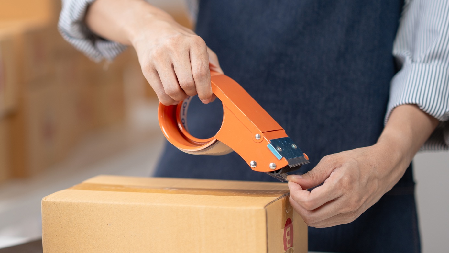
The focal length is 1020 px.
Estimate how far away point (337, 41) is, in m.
1.263
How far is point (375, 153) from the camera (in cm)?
109.6
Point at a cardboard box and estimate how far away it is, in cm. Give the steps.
Location: (172, 234)
Edges: (42, 232), (306, 238)
Apparent size = sqrt((306 - 42)^2 + (238 - 232)^2) = 264 px
Physical size: about 26.2 cm
Distance = focal length * physical size / apparent size = 1020 * 26.2 / 264 = 101.2 cm
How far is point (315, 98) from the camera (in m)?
1.272
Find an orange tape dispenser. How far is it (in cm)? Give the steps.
Location: (235, 131)
Edges: (159, 104), (308, 161)
Apparent size = sqrt((308 - 159)^2 + (161 - 104)^2) = 160 px
Physical size: about 16.2 cm
Distance = focal length * physical size / apparent size = 1020 * 16.2 / 160 = 103.3 cm
